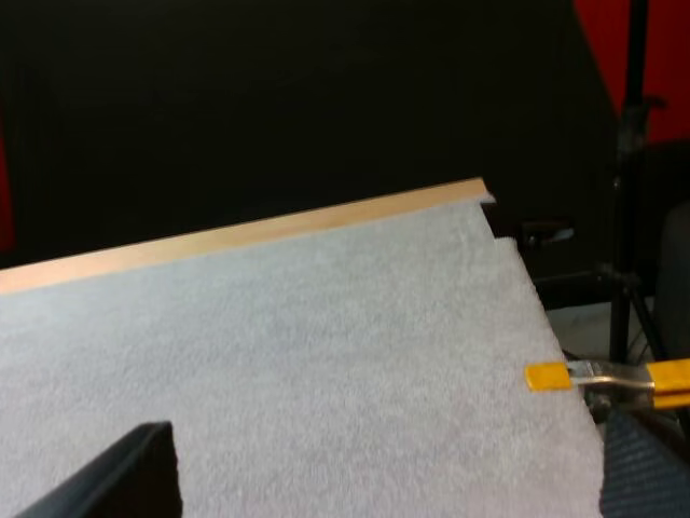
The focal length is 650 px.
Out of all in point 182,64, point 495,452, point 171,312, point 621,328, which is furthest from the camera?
point 182,64

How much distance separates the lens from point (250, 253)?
65.7cm

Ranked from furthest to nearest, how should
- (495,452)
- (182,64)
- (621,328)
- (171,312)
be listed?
(182,64), (621,328), (171,312), (495,452)

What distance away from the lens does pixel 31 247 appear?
4.331 feet

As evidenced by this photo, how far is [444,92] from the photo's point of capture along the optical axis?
1.291 meters

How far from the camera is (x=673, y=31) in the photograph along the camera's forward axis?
3.562 feet

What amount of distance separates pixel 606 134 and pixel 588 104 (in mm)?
76

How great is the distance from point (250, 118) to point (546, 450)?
97.2 centimetres

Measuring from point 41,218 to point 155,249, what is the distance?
0.746 metres

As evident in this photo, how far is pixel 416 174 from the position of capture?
1294mm

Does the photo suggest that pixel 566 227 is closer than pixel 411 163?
Yes

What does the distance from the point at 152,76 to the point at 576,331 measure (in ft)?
2.889

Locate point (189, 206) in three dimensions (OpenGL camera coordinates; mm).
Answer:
(-326, 124, -1308)

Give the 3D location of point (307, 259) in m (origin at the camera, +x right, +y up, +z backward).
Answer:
(-0.044, 0.009, -0.641)

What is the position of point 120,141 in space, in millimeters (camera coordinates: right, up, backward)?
(-447, 244, -1268)

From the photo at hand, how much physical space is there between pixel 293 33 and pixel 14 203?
0.636 m

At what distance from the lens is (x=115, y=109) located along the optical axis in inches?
49.14

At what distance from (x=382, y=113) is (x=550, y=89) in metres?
0.329

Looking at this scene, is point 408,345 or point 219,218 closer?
point 408,345

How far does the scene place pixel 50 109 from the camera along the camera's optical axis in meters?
1.242

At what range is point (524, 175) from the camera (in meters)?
1.236

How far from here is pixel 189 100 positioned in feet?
4.115

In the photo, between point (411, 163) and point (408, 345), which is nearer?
point (408, 345)
